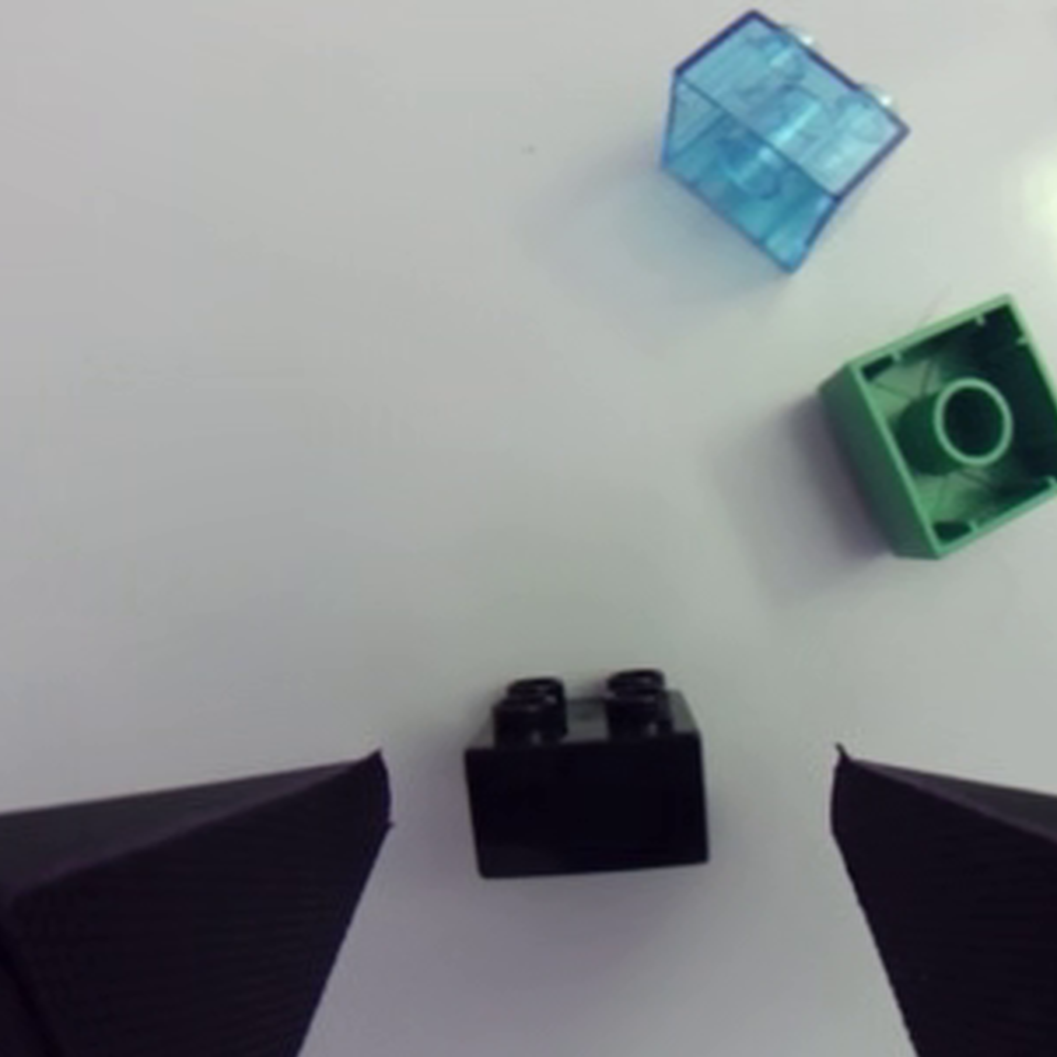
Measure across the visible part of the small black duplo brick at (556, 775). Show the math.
Real size ≈ 3.1 cm
Edge pixels: (468, 782), (702, 764)
Size in pixels = √((702 - 468)² + (782 - 764)²) = 235 px
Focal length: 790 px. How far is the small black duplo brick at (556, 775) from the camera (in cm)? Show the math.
Distance from the camera = focal length · real size / size in pixels = 790 · 3.1 / 235 = 10.4 cm
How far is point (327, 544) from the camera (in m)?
0.132
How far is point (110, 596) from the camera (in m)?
0.133
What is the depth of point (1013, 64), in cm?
12.7
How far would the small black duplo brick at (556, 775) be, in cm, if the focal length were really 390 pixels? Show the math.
Distance from the camera = focal length · real size / size in pixels = 390 · 3.1 / 235 = 5.1 cm
